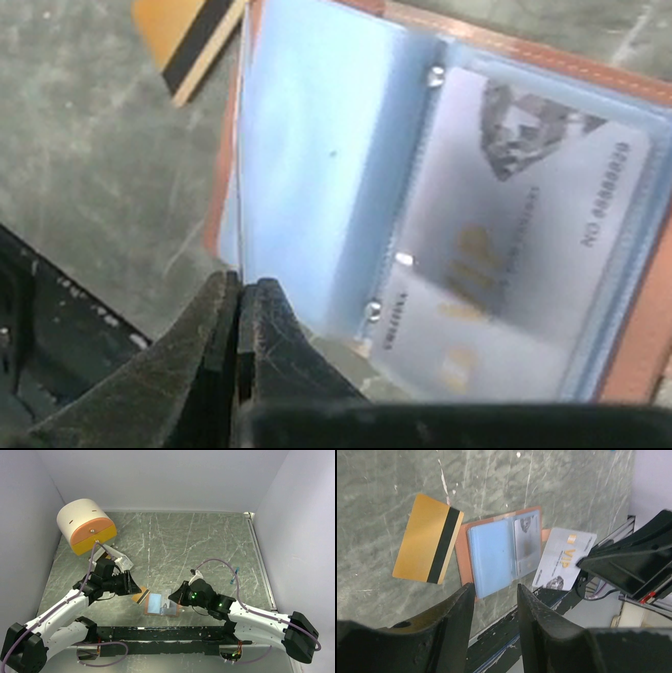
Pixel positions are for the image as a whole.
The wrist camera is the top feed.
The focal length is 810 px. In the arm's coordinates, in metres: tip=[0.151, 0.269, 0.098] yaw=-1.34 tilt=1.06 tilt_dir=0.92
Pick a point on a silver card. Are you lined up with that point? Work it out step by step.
Silver card: at (538, 189)
Spot straight below the gripper: (490, 233)
Gap right in the image: about 0.012 m
Gap up in the image: about 0.013 m
Image right, in the arm's axes = (cos(yaw), sin(yaw)) = (cos(-1.34), sin(-1.34)) = (0.229, -0.973)
Image up, in the arm's axes = (-sin(yaw), cos(yaw)) = (0.973, 0.229)
Move = gap right * image right + gap up * image up = 0.012 * (0.229, -0.973) + 0.013 * (0.973, 0.229) = (0.015, -0.009) m
Goal = tip + move = (0.151, 0.269) + (0.015, -0.009) = (0.166, 0.260) m
Length of the move = sqrt(0.015^2 + (-0.009)^2) = 0.017 m
Lined up (within 0.02 m)? 0.017 < 0.02, so yes
